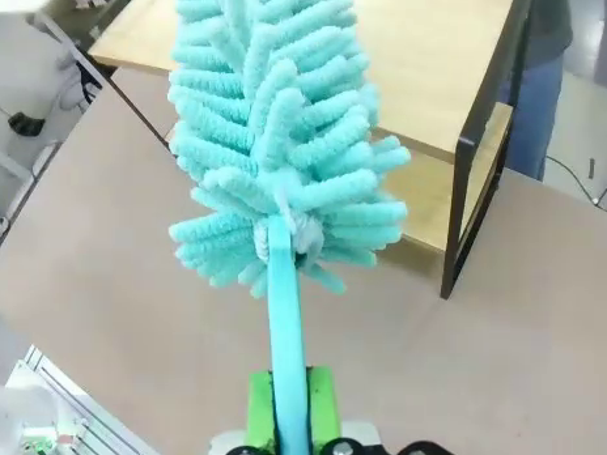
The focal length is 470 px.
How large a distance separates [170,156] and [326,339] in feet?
1.398

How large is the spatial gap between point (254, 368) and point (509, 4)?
52.4 centimetres

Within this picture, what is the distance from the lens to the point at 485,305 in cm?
57.2

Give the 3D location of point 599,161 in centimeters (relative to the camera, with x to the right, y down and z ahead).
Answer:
(105.8, -25.0, 144.9)

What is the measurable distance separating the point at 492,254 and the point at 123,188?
0.618 metres

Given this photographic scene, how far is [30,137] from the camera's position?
7.565 ft

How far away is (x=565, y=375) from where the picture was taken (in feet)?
1.673

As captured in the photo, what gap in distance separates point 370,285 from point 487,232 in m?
0.176

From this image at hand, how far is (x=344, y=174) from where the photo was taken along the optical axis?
0.155 metres

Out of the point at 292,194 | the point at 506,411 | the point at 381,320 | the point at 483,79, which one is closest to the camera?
the point at 292,194

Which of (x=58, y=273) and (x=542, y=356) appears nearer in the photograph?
(x=542, y=356)

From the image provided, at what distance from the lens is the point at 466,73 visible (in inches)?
12.22

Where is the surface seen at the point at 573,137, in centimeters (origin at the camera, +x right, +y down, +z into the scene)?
(98.3, -33.7, 150.8)

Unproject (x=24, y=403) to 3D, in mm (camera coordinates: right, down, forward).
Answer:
(-530, 329, 743)

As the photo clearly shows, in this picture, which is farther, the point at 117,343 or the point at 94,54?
the point at 117,343

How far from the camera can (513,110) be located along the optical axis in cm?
49.7

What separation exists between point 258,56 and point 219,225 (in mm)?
59

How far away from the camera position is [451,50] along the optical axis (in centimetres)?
32.2

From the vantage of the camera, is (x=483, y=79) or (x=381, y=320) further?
(x=381, y=320)

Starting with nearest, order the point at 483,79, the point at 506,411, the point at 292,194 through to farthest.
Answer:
the point at 292,194, the point at 483,79, the point at 506,411

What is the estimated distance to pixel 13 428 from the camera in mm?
694

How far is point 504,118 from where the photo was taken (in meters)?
0.492

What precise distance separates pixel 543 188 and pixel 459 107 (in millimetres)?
391
